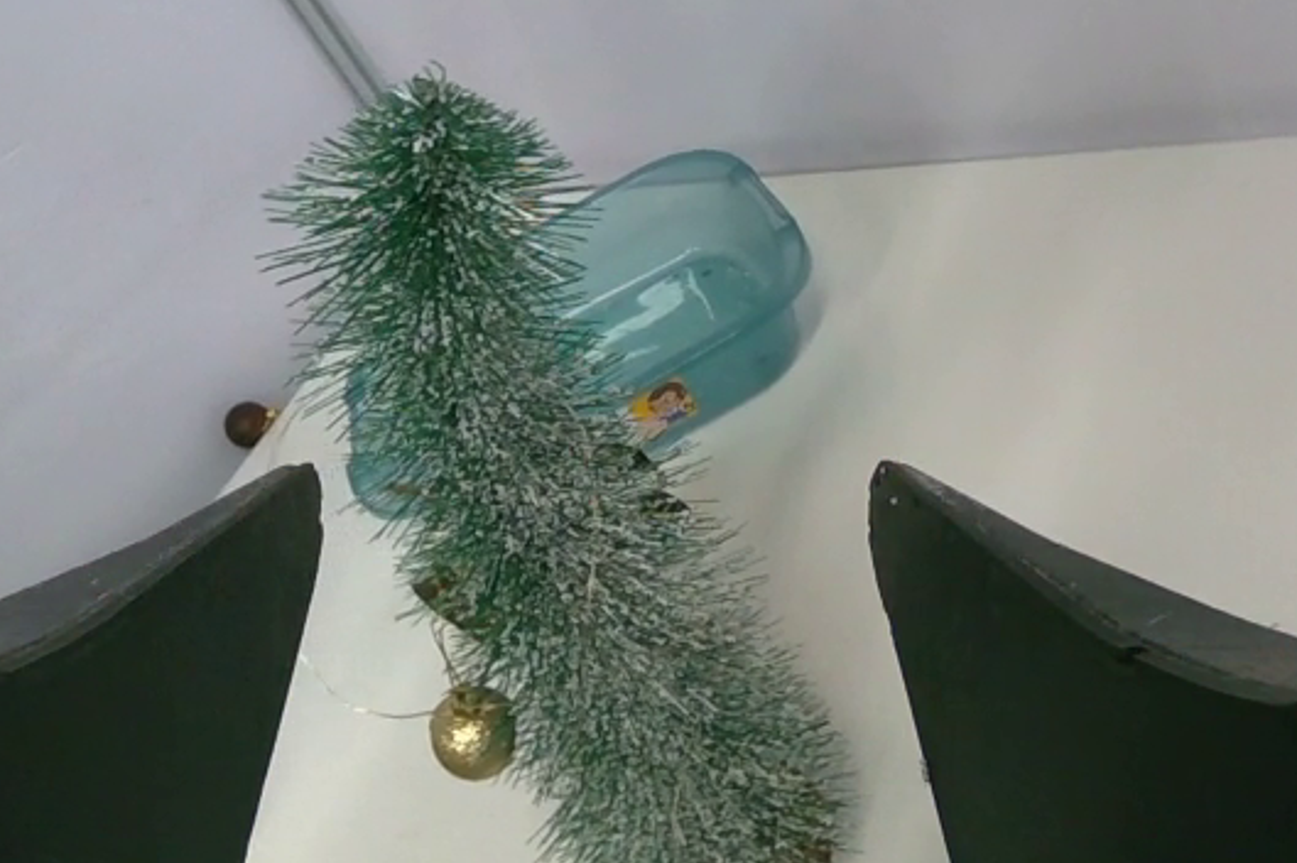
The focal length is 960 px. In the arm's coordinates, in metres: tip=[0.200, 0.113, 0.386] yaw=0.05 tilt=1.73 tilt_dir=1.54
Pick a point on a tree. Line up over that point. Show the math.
Tree: at (677, 746)
Spot straight below the gripper: below the picture
Error right in the picture ≈ -0.069 m
Error up in the picture ≈ 0.070 m
Picture right, in the arm's axes = (cos(yaw), sin(yaw)) = (cos(0.05), sin(0.05)) = (0.999, 0.050)
Picture up, in the arm's axes = (-sin(yaw), cos(yaw)) = (-0.050, 0.999)
Move = error right × picture right + error up × picture up = -0.069 × (0.999, 0.050) + 0.070 × (-0.050, 0.999) = (-0.072, 0.066) m
Target = tip + move = (0.200, 0.113) + (-0.072, 0.066) = (0.128, 0.179) m
Length of the move = √((-0.072)² + 0.066²) = 0.098 m
Lined up to begin with (within 0.02 m)? 0.098 ≥ 0.02, so no
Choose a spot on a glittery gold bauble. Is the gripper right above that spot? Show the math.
Glittery gold bauble: at (471, 724)
Spot straight below the gripper: below the picture
Error right in the picture ≈ -0.157 m
Error up in the picture ≈ 0.099 m
Picture right, in the arm's axes = (cos(yaw), sin(yaw)) = (cos(0.05), sin(0.05)) = (0.999, 0.050)
Picture up, in the arm's axes = (-sin(yaw), cos(yaw)) = (-0.050, 0.999)
Move = error right × picture right + error up × picture up = -0.157 × (0.999, 0.050) + 0.099 × (-0.050, 0.999) = (-0.162, 0.091) m
Target = tip + move = (0.200, 0.113) + (-0.162, 0.091) = (0.038, 0.204) m
Length of the move = √((-0.162)² + 0.091²) = 0.186 m
Lined up (within 0.02 m)? 0.186 ≥ 0.02, so no
